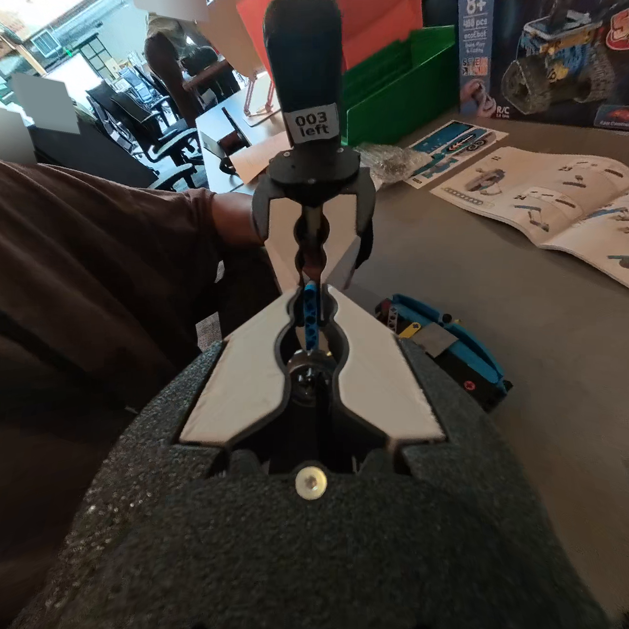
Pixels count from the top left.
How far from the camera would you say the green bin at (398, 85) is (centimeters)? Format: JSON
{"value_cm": 46.3}

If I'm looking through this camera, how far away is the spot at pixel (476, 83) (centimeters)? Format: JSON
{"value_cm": 44.8}

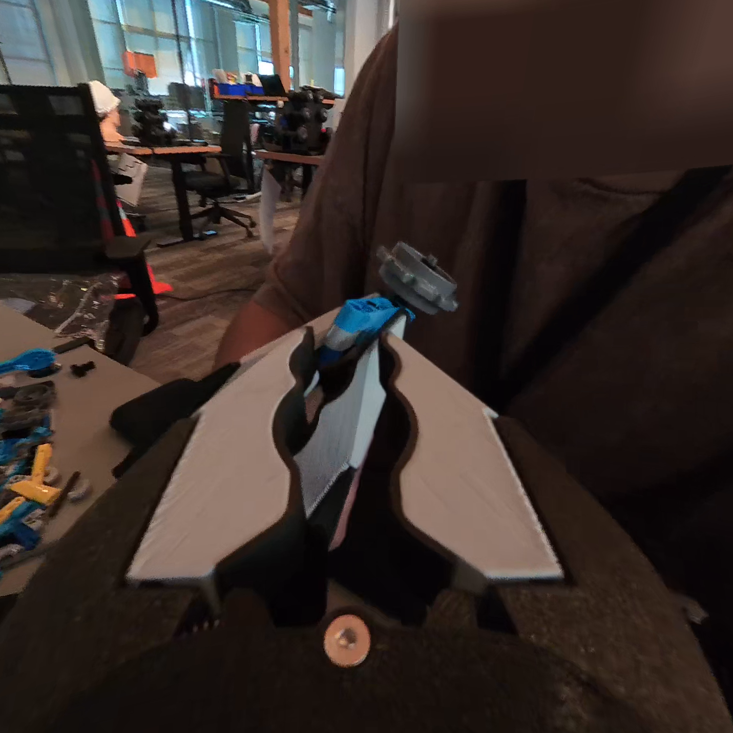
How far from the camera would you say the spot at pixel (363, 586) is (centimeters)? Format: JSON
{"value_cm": 28.6}

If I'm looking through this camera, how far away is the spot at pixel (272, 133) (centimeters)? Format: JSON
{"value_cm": 241.0}

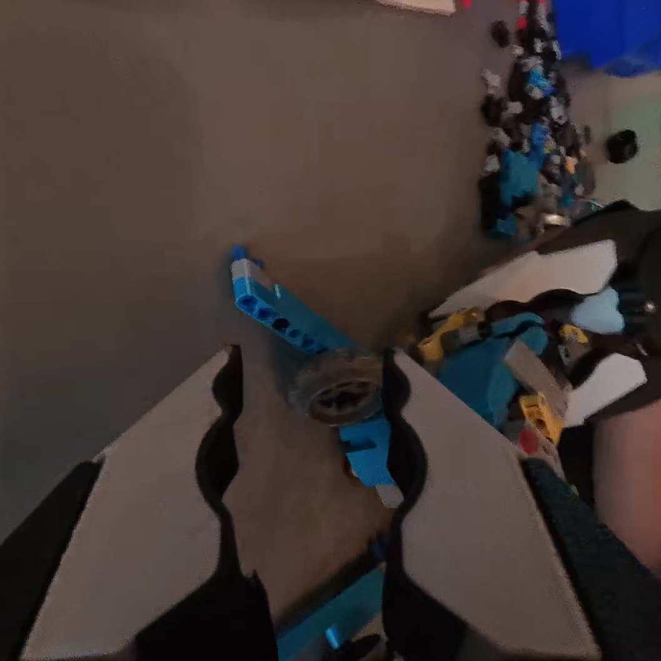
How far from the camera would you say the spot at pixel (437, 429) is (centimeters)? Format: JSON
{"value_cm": 10.0}

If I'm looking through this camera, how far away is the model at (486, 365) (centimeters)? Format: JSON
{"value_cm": 19.0}

